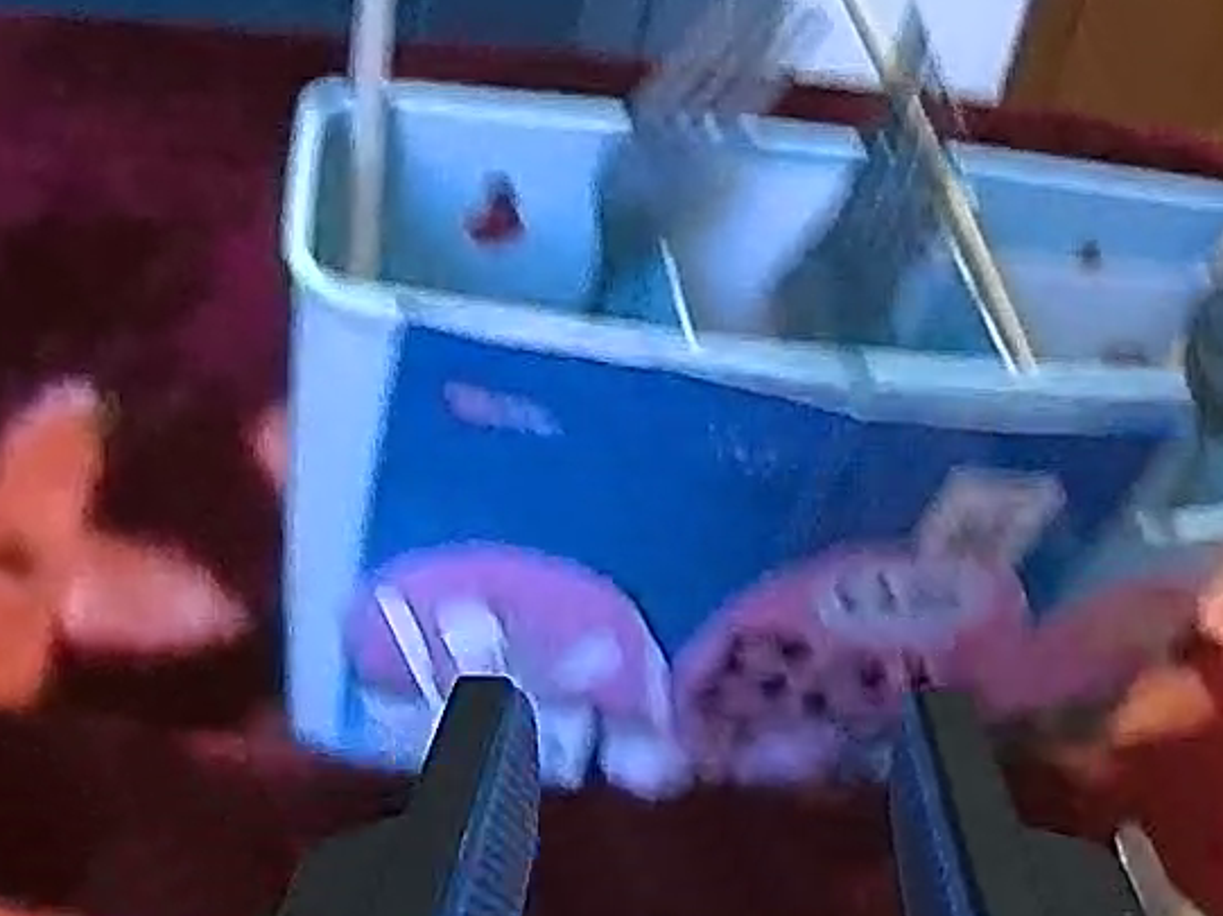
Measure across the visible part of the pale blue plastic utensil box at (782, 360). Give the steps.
Physical size ≈ 12.5 cm
Endpoints: (748, 778), (803, 122)
Size in the image = √((803 - 748)² + (778 - 122)²) = 658 px
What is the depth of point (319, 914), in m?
0.085
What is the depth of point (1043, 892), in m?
0.087
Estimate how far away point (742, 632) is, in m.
0.231
